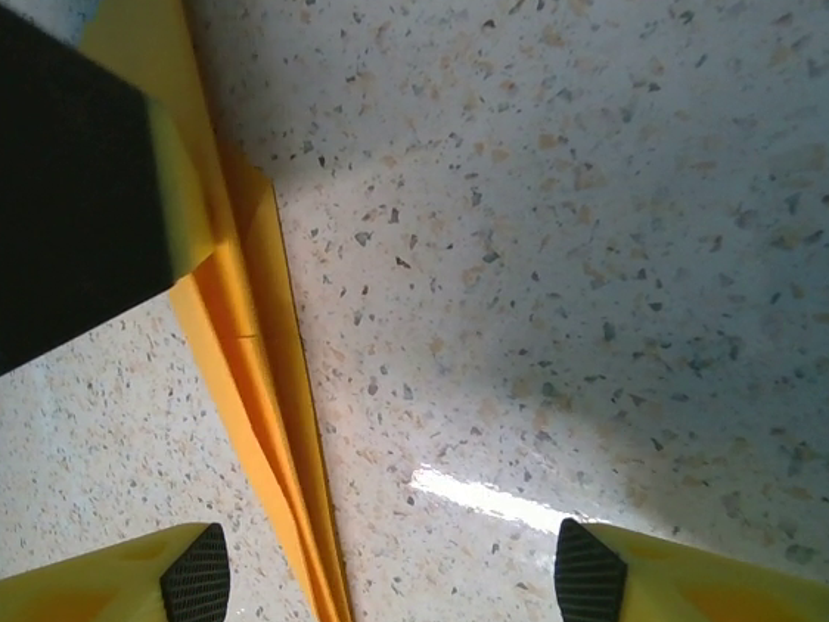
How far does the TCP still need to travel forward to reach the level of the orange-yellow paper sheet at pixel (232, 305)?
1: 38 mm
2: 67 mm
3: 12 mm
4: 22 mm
2
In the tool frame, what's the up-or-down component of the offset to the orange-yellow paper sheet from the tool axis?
14 mm up
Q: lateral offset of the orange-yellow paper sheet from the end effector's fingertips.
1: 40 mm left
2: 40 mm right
1
